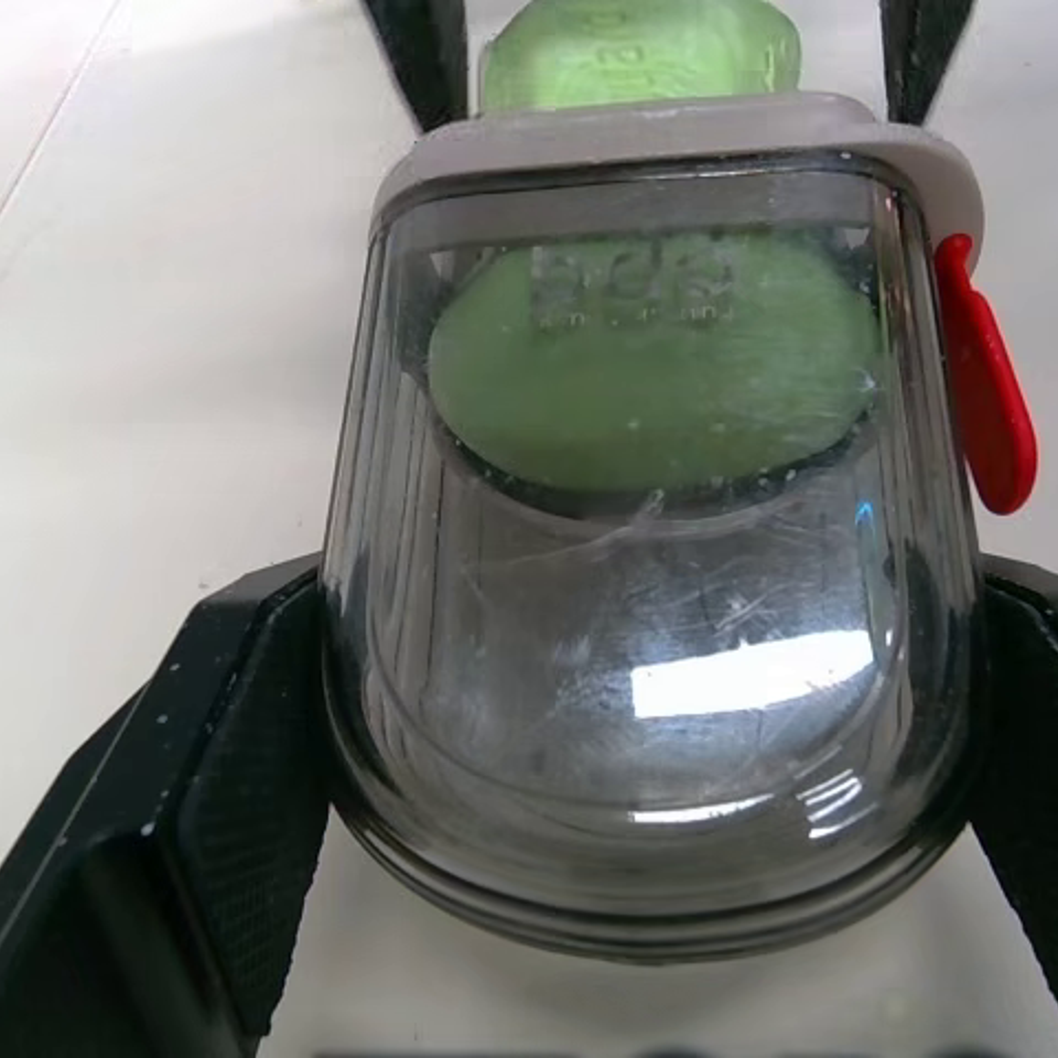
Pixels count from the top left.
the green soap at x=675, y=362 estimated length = 46 mm
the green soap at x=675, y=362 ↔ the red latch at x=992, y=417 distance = 37 mm
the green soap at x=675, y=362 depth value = 84 mm
